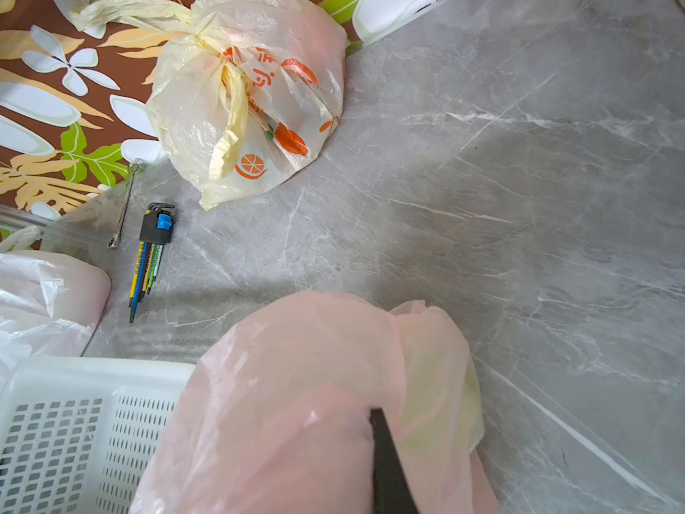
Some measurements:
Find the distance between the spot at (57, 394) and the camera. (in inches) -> 15.7in
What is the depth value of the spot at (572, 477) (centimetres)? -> 19.3cm
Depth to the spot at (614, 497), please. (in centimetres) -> 18.1cm
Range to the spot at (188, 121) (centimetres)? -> 31.4cm
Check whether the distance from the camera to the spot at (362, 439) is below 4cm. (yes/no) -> no
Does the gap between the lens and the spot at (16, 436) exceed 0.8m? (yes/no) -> no
